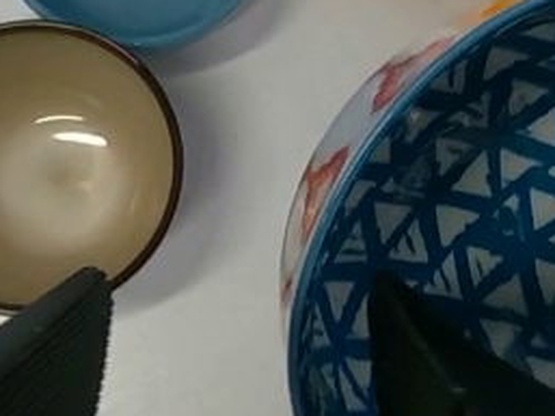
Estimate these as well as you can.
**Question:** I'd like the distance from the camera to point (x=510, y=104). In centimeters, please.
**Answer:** 18.3 centimeters

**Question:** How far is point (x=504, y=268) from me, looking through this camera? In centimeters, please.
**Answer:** 19.9 centimeters

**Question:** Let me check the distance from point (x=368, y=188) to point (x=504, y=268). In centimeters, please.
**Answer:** 4.4 centimeters

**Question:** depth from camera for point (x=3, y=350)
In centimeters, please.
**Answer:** 10.3 centimeters

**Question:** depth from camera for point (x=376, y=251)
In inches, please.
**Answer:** 7.3 inches

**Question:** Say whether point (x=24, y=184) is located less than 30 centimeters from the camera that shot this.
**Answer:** No

